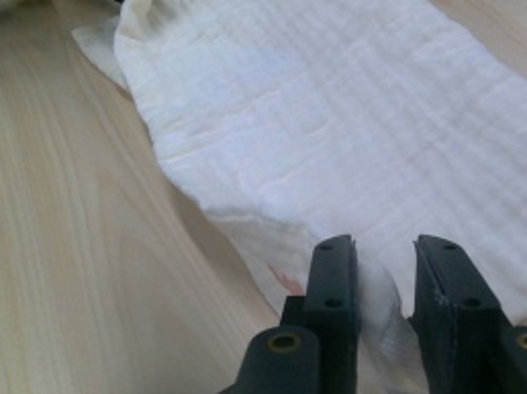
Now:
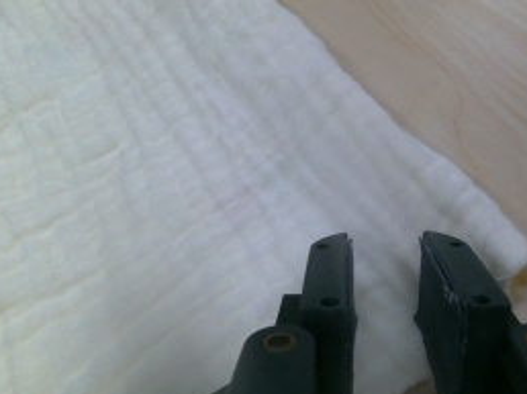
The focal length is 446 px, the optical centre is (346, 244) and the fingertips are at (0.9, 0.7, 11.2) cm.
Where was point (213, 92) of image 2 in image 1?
[397, 76]
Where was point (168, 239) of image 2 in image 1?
[374, 186]
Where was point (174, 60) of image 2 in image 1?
[366, 58]
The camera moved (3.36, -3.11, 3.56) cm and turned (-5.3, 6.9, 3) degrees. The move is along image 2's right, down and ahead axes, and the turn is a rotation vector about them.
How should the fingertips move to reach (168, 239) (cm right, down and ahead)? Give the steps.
Same point in image 1: (374, 186)
Lens distortion: small
Corrected for the turn = (374, 186) rotated by (5.3, -6.9, -3) degrees = (316, 143)
Parallax in x = 316 − 168 = 148 px
Pixels from centre = 316 − 346 = -30 px
Depth = (focal length × move right − pixels from centre × move ahead) / parallax = (446 × 3.36 − (-30) × 3.56) / 148 = (1498.56 − (-106.8)) / 148 = 1605.36 / 148 = 10.8 cm
Right of the camera = (x − centre x) × depth / focal length = (168 − 346) × 10.8 / 446 = -4.3 cm
Down from the camera = (y − centre y) × depth / focal length = (239 − 244) × 10.8 / 446 = -0.1 cm
From the fingertips = (right, down, depth) − fingertips = (-4.3, -0.1, 10.8) − (0.9, 0.7, 11.2) = (-5.2, -0.8, -0.4) cm
Between the fingers? no
